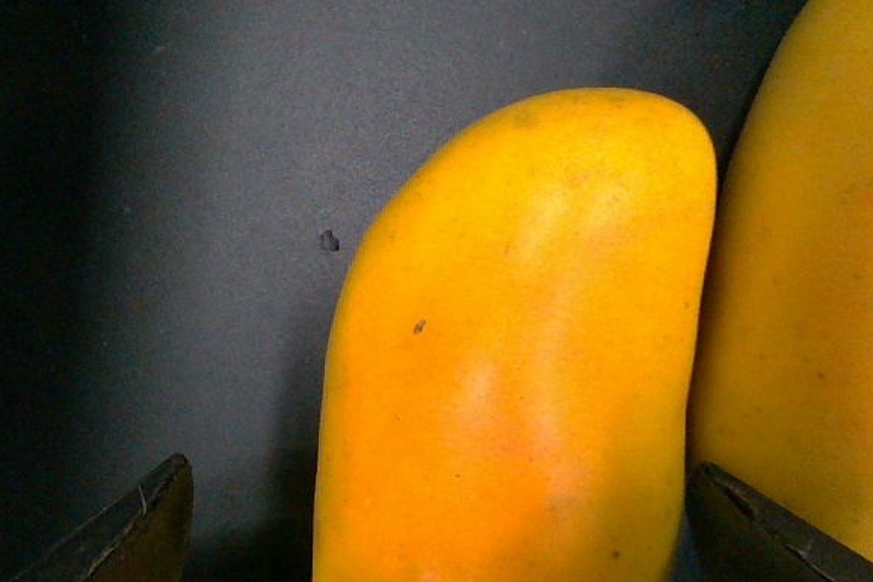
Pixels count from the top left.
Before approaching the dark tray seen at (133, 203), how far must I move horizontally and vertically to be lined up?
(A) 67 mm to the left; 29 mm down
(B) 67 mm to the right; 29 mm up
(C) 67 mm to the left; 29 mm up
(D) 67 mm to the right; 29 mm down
C
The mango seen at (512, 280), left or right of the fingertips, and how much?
8 mm to the right.
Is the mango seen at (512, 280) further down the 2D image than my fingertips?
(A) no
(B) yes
A
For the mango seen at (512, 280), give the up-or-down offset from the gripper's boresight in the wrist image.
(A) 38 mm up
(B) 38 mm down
A
